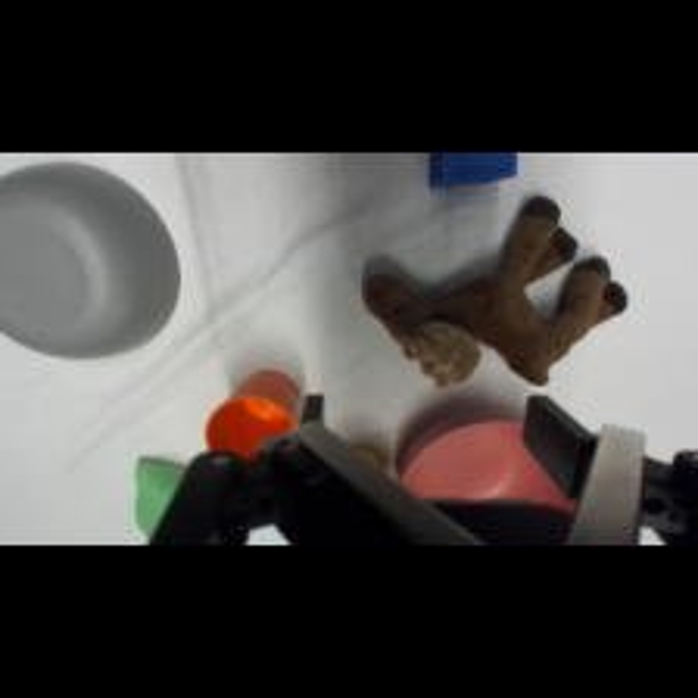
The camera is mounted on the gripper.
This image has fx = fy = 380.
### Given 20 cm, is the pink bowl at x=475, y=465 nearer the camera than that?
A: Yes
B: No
B

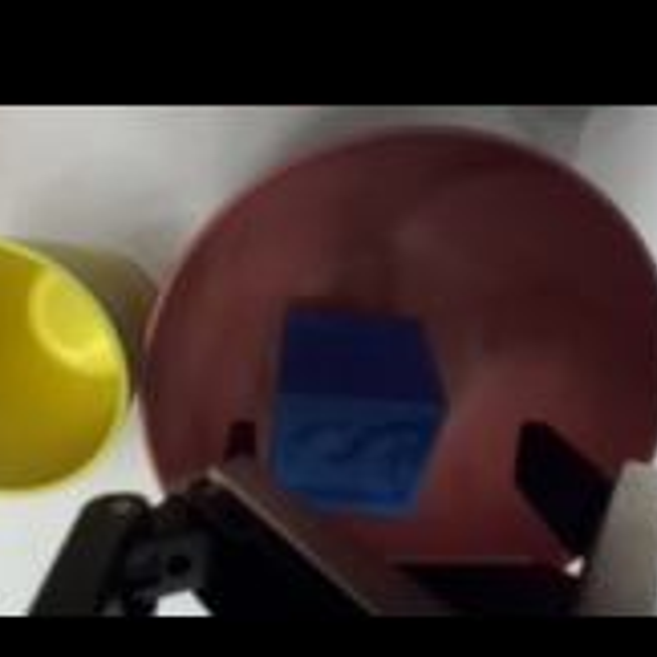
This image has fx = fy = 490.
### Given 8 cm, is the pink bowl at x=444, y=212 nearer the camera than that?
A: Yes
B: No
B

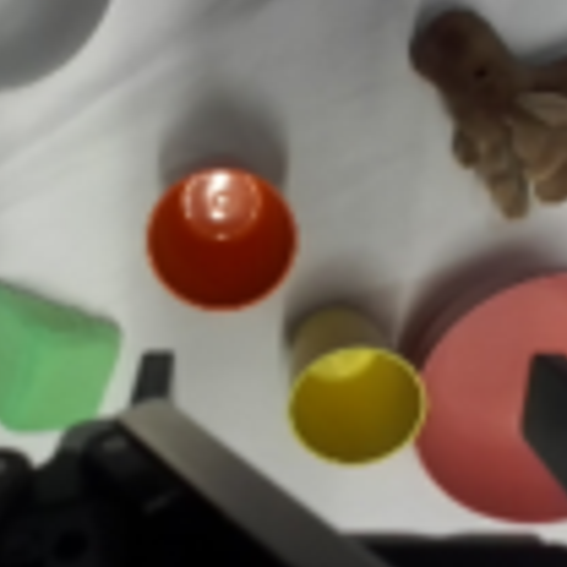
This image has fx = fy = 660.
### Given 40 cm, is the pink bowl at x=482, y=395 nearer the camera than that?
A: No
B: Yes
A

